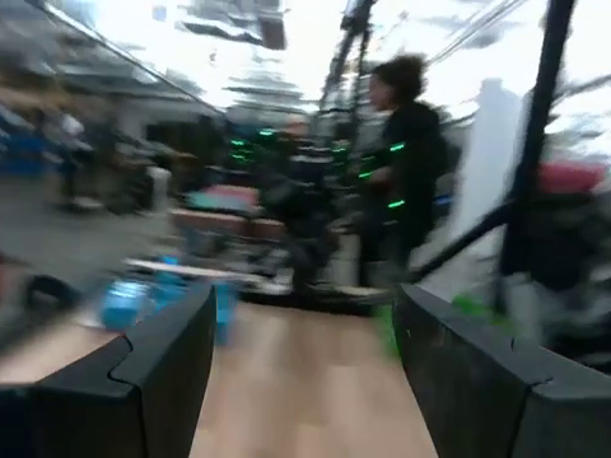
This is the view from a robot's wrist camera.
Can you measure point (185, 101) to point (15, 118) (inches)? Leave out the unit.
76

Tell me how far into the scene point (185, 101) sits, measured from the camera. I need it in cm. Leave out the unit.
496

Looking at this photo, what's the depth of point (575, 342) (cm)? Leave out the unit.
79

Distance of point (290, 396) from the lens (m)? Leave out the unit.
0.48

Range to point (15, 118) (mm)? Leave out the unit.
4454

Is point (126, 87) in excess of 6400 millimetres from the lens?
nope

